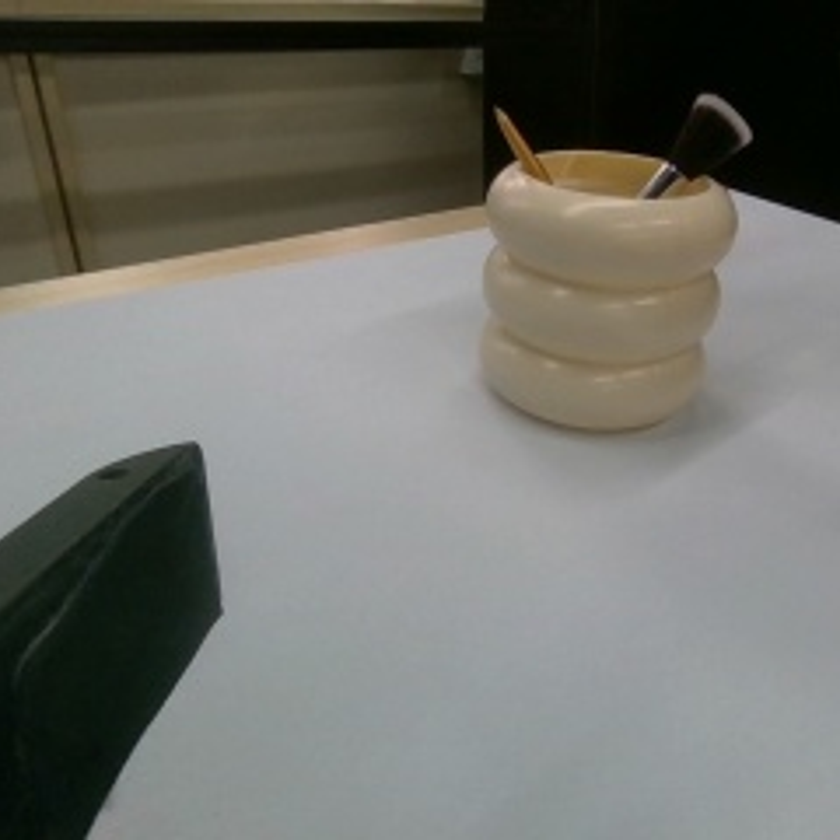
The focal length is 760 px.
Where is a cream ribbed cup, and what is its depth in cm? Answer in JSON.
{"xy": [596, 274], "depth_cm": 28.5}
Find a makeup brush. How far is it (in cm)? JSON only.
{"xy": [715, 131], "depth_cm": 30.0}
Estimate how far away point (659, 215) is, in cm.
27.6
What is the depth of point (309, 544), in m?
0.254
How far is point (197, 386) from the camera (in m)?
0.338
